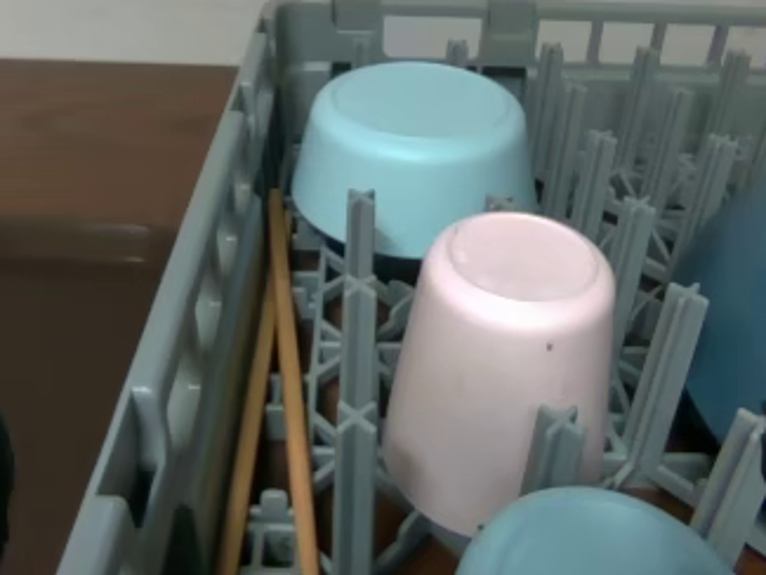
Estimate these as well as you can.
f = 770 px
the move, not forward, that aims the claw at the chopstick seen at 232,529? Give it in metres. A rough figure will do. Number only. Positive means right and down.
(-0.04, +0.13)
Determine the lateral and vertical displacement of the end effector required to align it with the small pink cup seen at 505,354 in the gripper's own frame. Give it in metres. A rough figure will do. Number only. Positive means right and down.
(+0.04, +0.06)
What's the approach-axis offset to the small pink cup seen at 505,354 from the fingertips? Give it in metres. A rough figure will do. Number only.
0.10
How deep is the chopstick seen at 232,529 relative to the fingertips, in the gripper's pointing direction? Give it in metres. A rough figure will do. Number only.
0.10
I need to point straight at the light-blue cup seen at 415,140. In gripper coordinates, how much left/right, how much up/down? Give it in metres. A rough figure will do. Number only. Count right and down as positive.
(+0.02, +0.05)
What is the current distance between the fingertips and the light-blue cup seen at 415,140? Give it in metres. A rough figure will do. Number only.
0.23
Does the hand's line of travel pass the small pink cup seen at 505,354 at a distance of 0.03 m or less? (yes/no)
No
